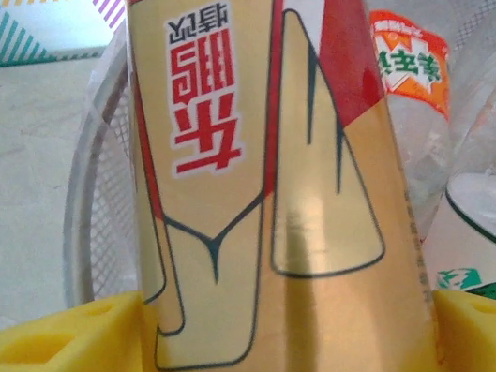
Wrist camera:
From the camera's view, to catch the orange label seen at (410, 66) before it topples sideways into the red-and-gold bottle seen at (274, 180), put the support on its right or left side?
[A] left
[B] right
=> [A]
Seen from in front of a backlit sign showing this photo, does the red-and-gold bottle seen at (274, 180) appear to the right or left of the orange label seen at (410, 66)?
[A] right
[B] left
=> [B]
